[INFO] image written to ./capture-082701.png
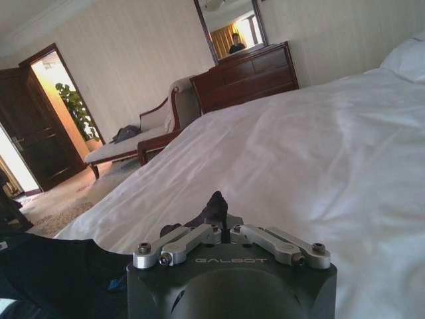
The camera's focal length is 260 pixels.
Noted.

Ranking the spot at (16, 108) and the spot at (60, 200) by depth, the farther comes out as the spot at (16, 108).
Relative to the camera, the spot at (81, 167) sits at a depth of 4.89 meters.
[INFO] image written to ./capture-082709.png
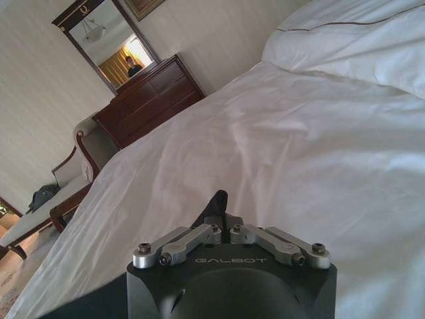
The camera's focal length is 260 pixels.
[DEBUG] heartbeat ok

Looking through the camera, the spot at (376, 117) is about 0.41 meters away.
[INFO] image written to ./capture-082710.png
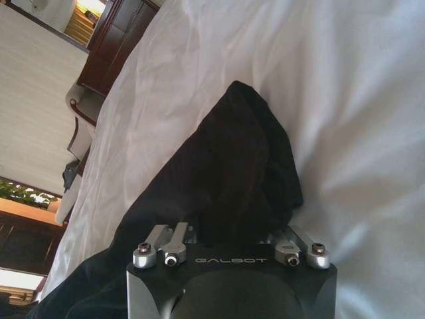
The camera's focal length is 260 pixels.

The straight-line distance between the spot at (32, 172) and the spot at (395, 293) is 4.71 meters.
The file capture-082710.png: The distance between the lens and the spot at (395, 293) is 0.11 meters.
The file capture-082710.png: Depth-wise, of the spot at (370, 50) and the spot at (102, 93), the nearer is the spot at (370, 50).
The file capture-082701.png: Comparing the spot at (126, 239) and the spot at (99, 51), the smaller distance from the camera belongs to the spot at (126, 239).
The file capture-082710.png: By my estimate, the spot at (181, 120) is 0.40 meters from the camera.
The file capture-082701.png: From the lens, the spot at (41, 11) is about 3.82 meters away.
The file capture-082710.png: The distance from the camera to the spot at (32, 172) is 3.92 meters.
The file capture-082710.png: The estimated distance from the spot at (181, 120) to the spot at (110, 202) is 0.22 meters.
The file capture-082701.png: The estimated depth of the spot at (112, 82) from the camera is 4.00 meters.
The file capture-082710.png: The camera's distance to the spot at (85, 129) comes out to 3.52 meters.
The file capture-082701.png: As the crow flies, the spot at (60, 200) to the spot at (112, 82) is 1.89 meters.
